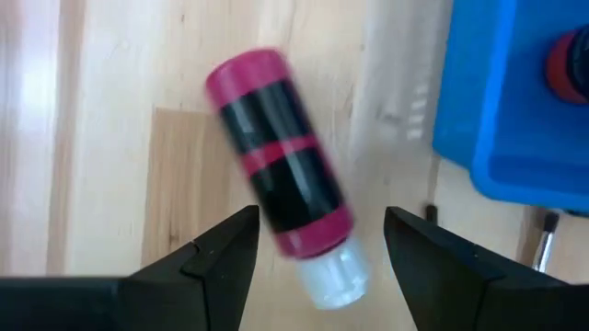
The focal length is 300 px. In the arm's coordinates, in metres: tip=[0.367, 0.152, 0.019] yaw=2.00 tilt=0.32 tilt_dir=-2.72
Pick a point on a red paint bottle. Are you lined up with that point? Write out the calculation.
Red paint bottle: at (280, 165)
Where the gripper would land: (323, 218)
Offset right in the image ≈ -0.015 m
Offset up in the image ≈ 0.019 m
Image right, in the arm's axes = (cos(yaw), sin(yaw)) = (cos(2.00), sin(2.00)) = (-0.416, 0.909)
Image up, in the arm's axes = (-sin(yaw), cos(yaw)) = (-0.909, -0.416)
Move = offset right × image right + offset up × image up = -0.015 × (-0.416, 0.909) + 0.019 × (-0.909, -0.416) = (-0.011, -0.022) m
Target = tip + move = (0.367, 0.152) + (-0.011, -0.022) = (0.356, 0.130) m
Distance to move = √((-0.011)² + (-0.022)²) = 0.025 m
Lined up (within 0.02 m)? 0.025 ≥ 0.02, so no
